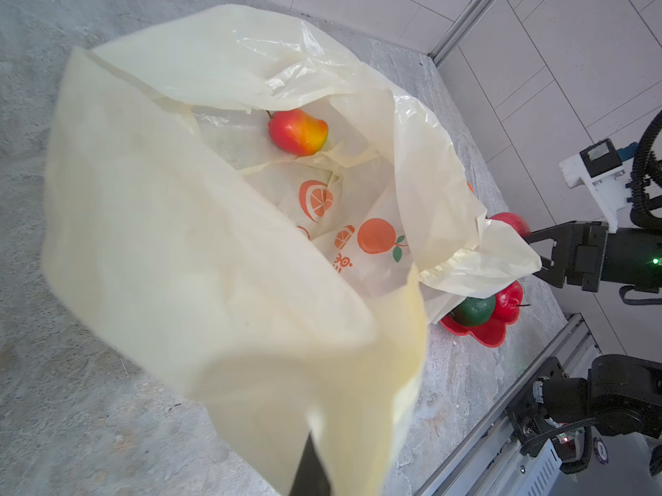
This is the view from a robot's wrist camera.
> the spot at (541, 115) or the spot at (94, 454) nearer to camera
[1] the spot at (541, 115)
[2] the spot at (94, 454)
[2]
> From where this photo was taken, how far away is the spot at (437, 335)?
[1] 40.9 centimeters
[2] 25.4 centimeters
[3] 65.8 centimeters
[1]
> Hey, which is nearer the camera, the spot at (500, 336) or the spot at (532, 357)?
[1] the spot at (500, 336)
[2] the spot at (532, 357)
[1]
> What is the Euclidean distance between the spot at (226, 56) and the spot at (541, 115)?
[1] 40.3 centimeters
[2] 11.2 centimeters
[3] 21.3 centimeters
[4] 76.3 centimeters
[4]
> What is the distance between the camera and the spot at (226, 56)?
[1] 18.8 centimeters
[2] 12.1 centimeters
[1]
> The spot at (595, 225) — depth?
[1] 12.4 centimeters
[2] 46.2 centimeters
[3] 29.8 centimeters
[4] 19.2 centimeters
[3]
